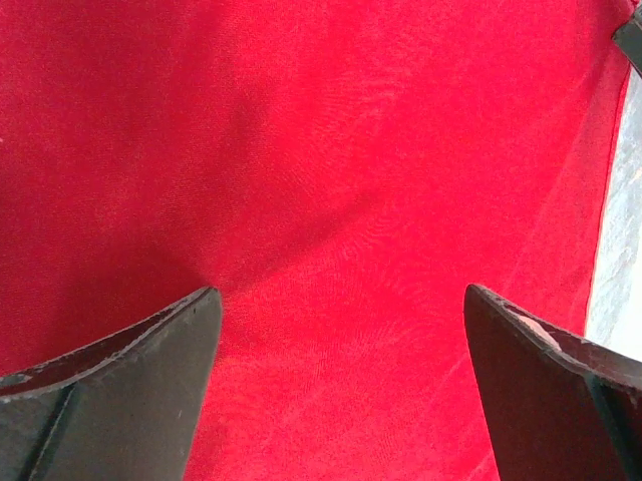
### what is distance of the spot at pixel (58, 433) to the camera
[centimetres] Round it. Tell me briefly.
Looking through the camera, the spot at pixel (58, 433) is about 7 centimetres away.

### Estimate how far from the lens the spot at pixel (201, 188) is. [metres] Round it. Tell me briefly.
In camera coordinates, the spot at pixel (201, 188) has a depth of 0.14 metres.

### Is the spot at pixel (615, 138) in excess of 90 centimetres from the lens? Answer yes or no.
no

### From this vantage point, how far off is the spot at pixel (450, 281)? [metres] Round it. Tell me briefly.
The distance between the lens and the spot at pixel (450, 281) is 0.25 metres.

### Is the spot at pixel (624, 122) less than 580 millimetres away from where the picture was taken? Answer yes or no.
yes

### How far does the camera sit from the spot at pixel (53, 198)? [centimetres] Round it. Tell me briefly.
Relative to the camera, the spot at pixel (53, 198) sits at a depth of 12 centimetres.

